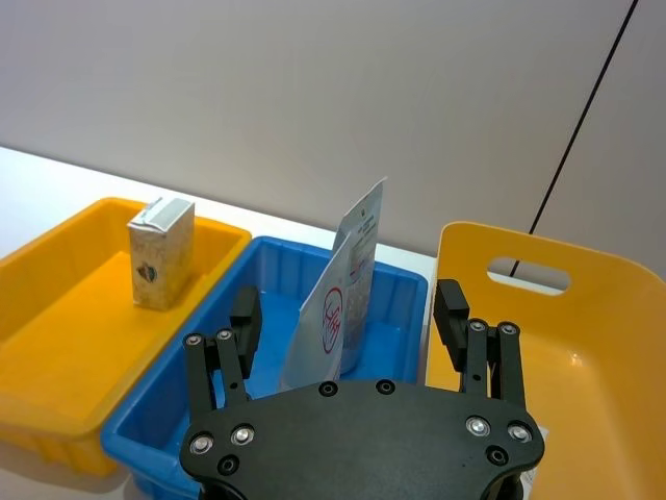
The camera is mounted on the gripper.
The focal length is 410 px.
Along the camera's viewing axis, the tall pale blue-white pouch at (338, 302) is twenty-three centimetres out.
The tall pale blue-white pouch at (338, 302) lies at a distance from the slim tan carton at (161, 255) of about eighteen centimetres.
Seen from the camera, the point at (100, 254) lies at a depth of forty-two centimetres.
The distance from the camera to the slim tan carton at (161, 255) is thirty-four centimetres.
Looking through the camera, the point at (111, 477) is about twenty-seven centimetres away.
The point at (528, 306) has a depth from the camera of forty-two centimetres.
